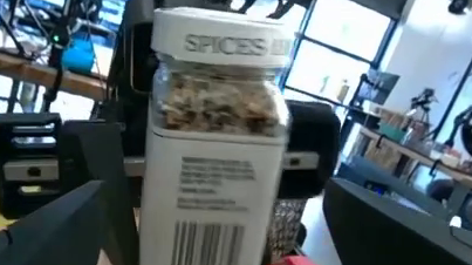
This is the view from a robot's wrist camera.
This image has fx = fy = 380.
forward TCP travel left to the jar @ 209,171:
1.6 centimeters.
